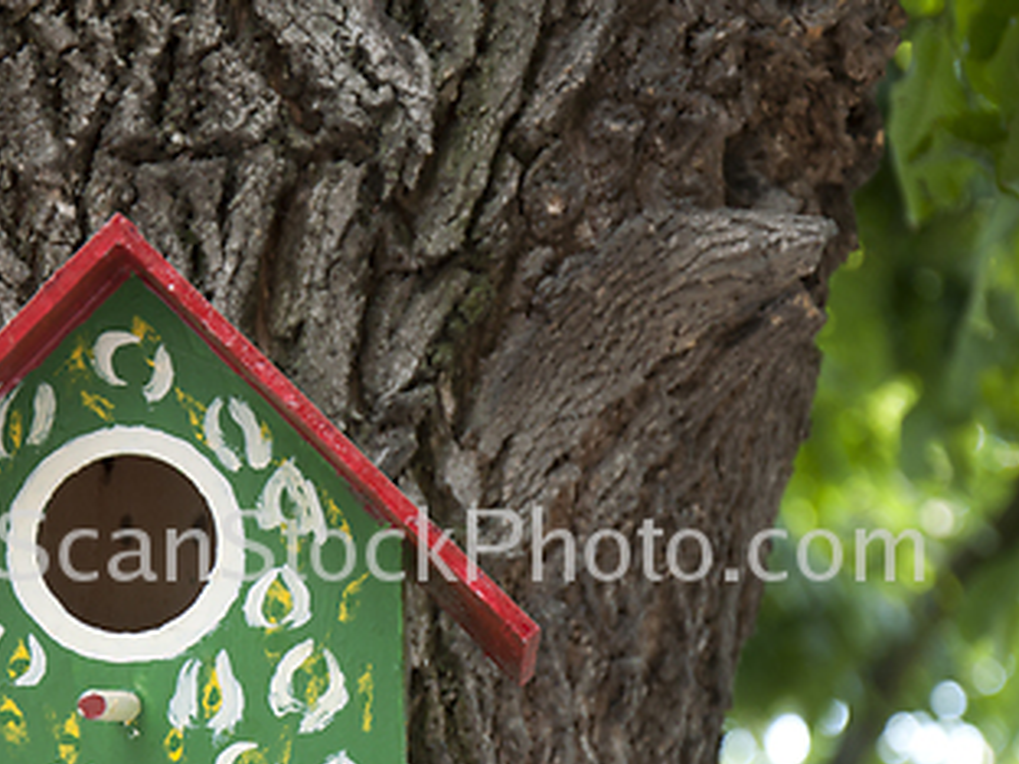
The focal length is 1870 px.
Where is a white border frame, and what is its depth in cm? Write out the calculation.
Pixel: (102, 638)
Opposite edges: (11, 517), (243, 579)
Apparent span = sqrt((243 - 11)**2 + (579 - 517)**2) = 240 px
Real span ~ 6.7 cm
Depth = focal length * real span / apparent span = 1870 * 6.7 / 240 = 52.2 cm
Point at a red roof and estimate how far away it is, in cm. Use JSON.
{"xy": [99, 269], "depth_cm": 50.3}
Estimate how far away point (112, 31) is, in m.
0.582
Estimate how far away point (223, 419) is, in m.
0.519
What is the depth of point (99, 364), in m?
0.526
